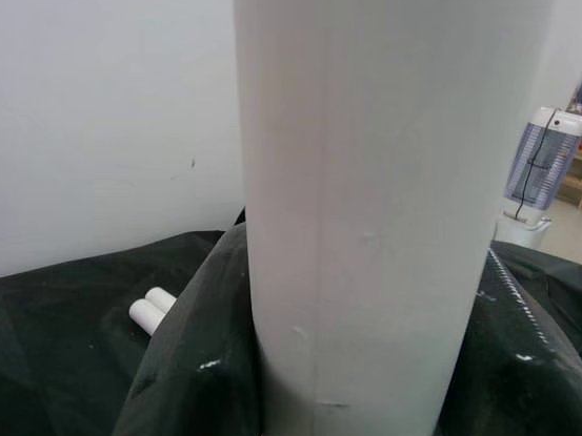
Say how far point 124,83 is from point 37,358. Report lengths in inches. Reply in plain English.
It comes to 12.9 in.

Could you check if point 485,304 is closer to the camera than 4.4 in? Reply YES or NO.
YES

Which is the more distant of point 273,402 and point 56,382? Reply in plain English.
Point 56,382 is more distant.

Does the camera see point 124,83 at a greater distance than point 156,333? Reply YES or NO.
YES

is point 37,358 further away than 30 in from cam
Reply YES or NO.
NO

